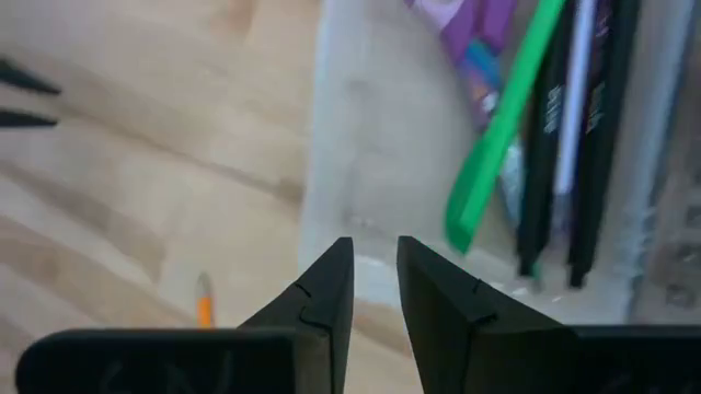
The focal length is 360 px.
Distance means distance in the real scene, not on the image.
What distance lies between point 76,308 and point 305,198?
0.689 feet

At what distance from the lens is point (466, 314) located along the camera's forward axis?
6.3cm

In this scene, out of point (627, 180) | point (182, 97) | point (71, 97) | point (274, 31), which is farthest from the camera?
point (71, 97)

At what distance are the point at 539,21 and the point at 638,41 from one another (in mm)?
43

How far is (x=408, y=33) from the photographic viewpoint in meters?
0.181

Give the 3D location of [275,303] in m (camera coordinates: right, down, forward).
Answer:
(-0.013, 0.020, 0.066)

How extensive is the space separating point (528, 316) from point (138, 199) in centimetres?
25.2

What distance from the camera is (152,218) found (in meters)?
0.240

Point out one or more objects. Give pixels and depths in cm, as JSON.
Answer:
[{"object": "green pen", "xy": [498, 130], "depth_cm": 15.7}]

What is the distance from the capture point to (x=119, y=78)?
24.0 centimetres

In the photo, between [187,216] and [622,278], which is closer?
[622,278]

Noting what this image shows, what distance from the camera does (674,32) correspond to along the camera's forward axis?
147mm

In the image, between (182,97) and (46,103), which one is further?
(46,103)

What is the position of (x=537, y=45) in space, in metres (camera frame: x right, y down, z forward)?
(0.082, -0.065, 0.153)

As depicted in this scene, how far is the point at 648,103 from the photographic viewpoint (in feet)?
0.498

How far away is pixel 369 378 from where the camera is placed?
202mm

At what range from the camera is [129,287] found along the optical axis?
0.824ft

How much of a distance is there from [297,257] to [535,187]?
0.130m
